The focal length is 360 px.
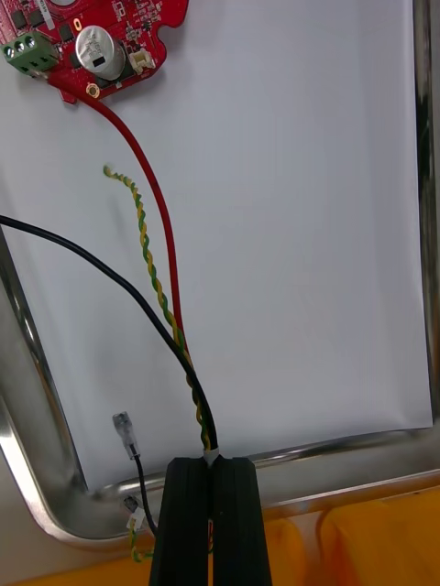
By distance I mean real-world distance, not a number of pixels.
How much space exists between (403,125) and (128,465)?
0.787 feet

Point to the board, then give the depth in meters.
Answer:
(102, 37), 0.137 meters

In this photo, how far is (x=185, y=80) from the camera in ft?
0.539

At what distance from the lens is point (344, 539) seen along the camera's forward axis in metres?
0.223

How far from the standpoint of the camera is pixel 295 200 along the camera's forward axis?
18.1 centimetres

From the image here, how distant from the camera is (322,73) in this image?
166 mm

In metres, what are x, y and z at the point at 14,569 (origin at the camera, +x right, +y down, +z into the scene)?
(-0.132, 0.184, 0.239)

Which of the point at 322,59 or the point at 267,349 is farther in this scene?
the point at 267,349

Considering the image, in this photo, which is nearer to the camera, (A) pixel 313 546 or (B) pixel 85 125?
(B) pixel 85 125

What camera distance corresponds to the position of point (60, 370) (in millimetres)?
201

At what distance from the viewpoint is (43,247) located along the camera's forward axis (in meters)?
0.182

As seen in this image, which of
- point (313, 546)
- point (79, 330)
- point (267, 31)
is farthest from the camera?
point (313, 546)

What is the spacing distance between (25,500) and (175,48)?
0.773 ft

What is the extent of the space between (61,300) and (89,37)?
12.0 cm

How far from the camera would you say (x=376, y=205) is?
0.184 meters

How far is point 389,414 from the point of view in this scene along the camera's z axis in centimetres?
21.6

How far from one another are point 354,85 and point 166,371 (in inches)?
6.80

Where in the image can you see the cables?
[190, 375]

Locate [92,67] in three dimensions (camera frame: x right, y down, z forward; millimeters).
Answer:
(-47, -89, 141)
